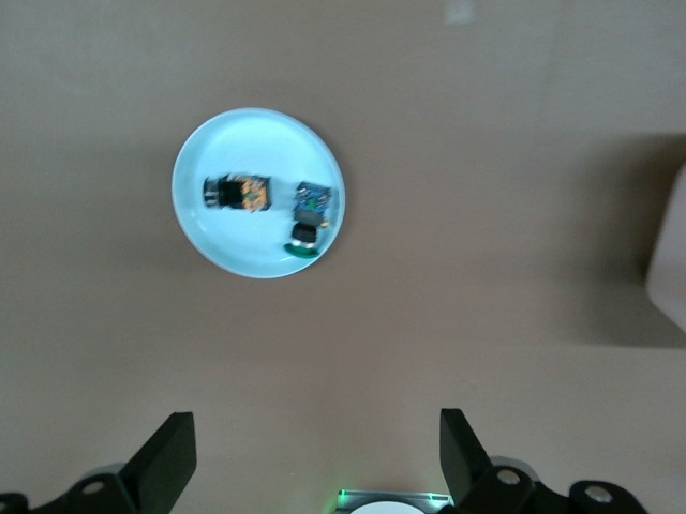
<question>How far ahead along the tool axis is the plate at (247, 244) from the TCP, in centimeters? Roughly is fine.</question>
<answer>Around 32cm.</answer>
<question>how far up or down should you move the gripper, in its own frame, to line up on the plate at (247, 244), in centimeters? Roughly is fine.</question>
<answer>Up by 5cm.</answer>
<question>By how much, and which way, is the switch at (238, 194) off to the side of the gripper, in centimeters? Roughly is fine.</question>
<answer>Left by 10cm.</answer>
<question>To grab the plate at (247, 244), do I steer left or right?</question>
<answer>Left.</answer>
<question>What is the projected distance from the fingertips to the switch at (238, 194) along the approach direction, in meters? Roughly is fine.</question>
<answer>Around 0.28m.</answer>
